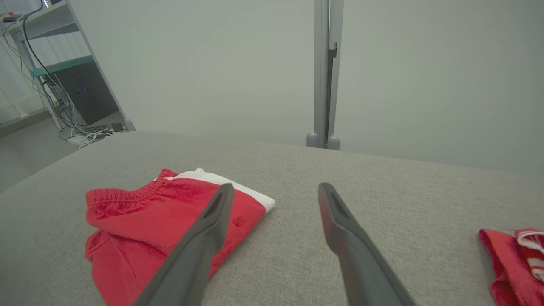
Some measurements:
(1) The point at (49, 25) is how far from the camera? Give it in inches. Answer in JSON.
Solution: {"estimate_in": 43}
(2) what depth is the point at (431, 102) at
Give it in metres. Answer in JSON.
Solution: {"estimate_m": 0.52}
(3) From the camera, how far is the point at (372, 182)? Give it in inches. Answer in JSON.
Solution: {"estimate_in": 12}
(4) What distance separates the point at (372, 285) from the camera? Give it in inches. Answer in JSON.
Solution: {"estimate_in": 2}
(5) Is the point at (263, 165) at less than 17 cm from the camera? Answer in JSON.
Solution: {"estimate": false}
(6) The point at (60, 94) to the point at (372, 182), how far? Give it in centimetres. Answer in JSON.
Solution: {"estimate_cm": 216}
